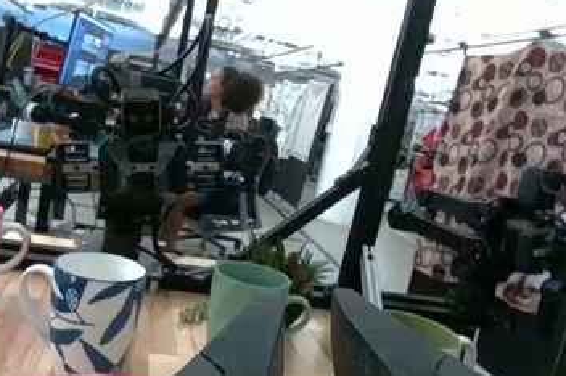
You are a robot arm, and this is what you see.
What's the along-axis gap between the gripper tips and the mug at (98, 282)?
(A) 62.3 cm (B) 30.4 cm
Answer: B
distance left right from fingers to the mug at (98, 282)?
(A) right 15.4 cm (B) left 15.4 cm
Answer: B
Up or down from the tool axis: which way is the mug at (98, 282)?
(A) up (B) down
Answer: B
